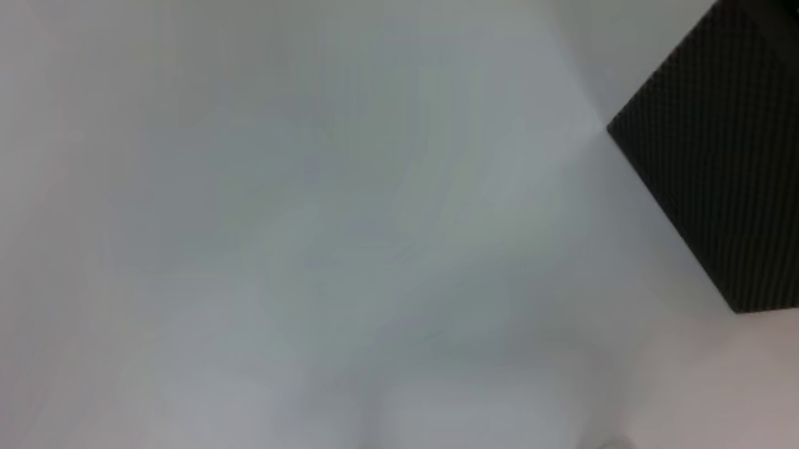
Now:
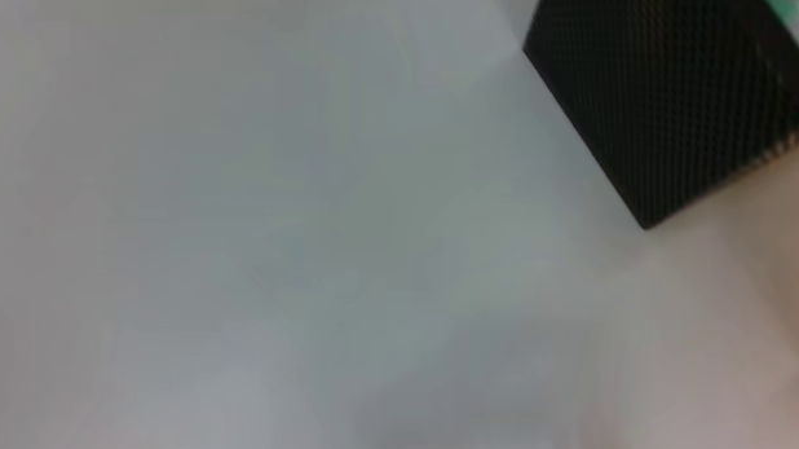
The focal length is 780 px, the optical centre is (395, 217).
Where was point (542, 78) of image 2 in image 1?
[628, 159]
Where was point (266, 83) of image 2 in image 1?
[354, 170]
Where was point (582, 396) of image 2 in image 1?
out of view
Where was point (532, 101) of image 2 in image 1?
[618, 183]
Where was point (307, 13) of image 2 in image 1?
[390, 97]
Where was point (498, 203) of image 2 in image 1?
[589, 288]
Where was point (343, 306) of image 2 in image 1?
[441, 395]
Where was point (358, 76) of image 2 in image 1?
[444, 161]
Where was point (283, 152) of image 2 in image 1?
[374, 240]
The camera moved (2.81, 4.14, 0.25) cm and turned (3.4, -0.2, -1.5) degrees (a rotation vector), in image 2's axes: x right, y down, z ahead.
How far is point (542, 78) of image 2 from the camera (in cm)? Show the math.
Match in image 1: (628, 159)
Lens distortion: small
With the camera's turn undone = (628, 159) rotated by (-3.4, 0.2, 1.5) degrees = (631, 211)
Parallax in y = 211 - 78 = 133 px
Pixels from centre = 211 - 217 = -6 px
Depth = (focal length * move down - pixels from centre * move ahead) / parallax = (780 * 4.14 - (-6) * 0.25) / 133 = (3229.2 - (-1.5)) / 133 = 3230.7 / 133 = 24.3 cm
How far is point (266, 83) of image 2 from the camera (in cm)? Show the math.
Match in image 1: (354, 170)
Lens distortion: small
With the camera's turn undone = (354, 170) rotated by (-3.4, 0.2, 1.5) degrees = (357, 215)
Parallax in y = 215 - 83 = 132 px
Pixels from centre = 215 - 217 = -2 px
Depth = (focal length * move down - pixels from centre * move ahead) / parallax = (780 * 4.14 - (-2) * 0.25) / 132 = (3229.2 - (-0.5)) / 132 = 3229.7 / 132 = 24.5 cm
